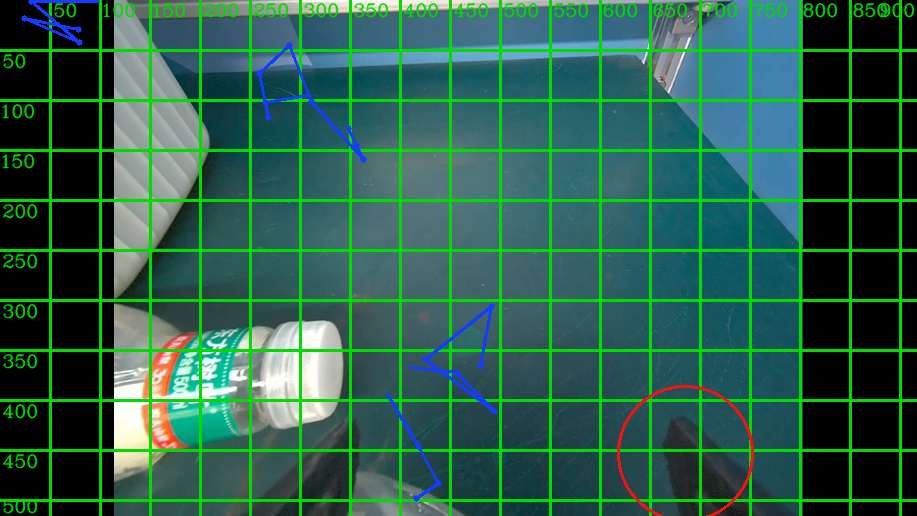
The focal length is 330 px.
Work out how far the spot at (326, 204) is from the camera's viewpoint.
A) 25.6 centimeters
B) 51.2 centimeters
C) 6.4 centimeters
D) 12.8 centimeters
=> A)
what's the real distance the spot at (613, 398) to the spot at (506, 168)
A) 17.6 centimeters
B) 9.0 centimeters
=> A)
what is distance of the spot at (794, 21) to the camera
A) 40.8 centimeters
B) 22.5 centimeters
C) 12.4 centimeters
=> B)
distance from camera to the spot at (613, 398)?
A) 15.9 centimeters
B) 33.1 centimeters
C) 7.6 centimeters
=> A)
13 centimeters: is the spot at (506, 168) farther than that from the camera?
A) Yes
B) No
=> A)
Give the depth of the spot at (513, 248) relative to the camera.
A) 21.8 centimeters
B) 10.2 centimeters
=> A)
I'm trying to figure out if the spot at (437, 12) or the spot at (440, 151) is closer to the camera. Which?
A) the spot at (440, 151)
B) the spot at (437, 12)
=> A)
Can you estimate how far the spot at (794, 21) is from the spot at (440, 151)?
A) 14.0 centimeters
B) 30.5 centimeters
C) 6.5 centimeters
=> B)
